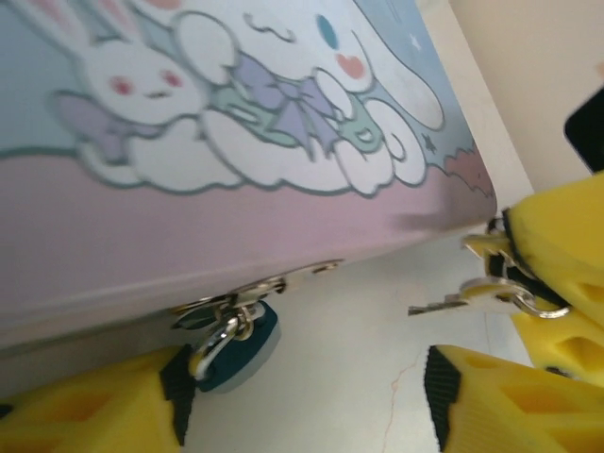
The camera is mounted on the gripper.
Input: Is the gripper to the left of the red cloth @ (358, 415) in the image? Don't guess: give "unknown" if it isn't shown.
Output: unknown
Input: Can you see the small dark bluish-grey padlock?
Output: yes
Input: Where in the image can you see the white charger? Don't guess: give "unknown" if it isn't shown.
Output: unknown
